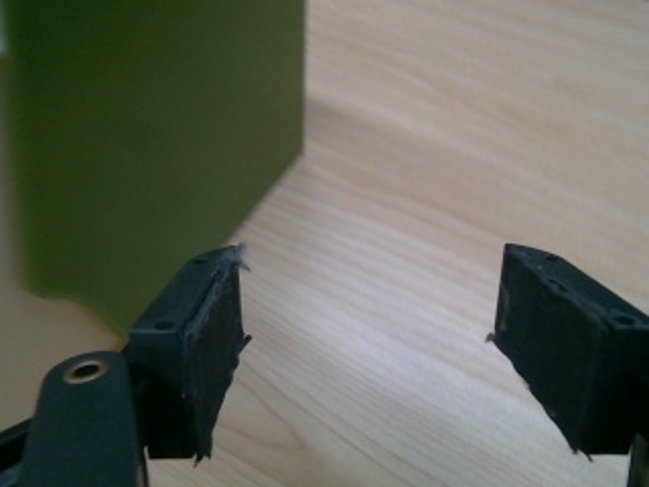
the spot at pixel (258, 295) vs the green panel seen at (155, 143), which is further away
The spot at pixel (258, 295)
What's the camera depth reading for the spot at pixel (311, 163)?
23.7 cm
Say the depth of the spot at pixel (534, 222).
22.1 cm
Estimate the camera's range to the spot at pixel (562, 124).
27.2 cm
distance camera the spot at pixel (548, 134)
26.5 cm
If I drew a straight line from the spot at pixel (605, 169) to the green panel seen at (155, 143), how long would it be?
24.1 cm
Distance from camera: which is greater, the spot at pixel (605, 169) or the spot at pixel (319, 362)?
The spot at pixel (605, 169)
